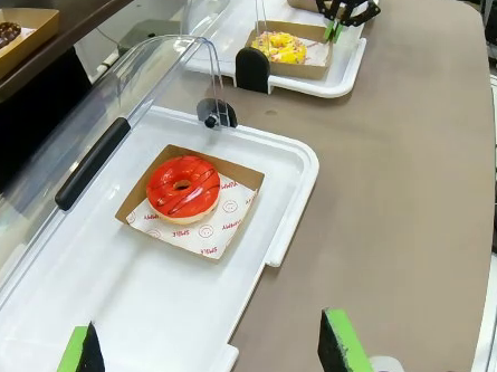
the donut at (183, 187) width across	9 centimetres
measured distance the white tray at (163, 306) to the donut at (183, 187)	15 centimetres
